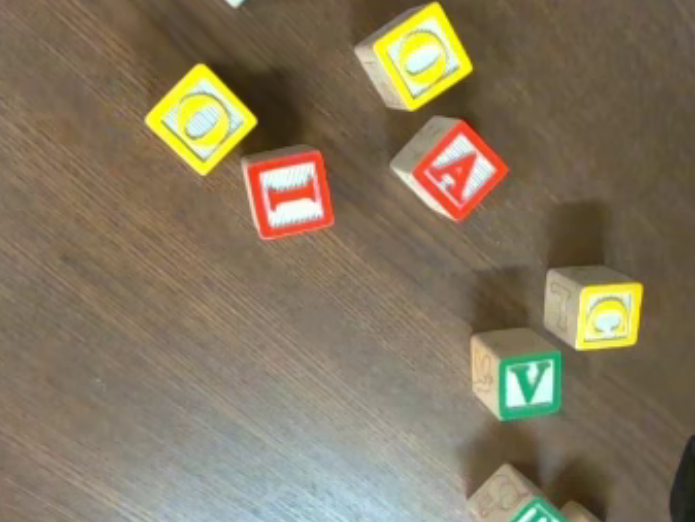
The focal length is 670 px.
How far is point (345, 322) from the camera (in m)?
0.31
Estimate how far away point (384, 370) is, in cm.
31.9
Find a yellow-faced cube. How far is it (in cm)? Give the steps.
Location: (203, 120)
Edge pixels: (171, 90), (231, 150)
Size in the image = √((231 − 171)² + (150 − 90)²) = 85 px
Physical size ≈ 3.1 cm
Depth = focal length × physical size / size in the image = 670 × 3.1 / 85 = 24.4 cm
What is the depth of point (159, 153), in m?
0.28
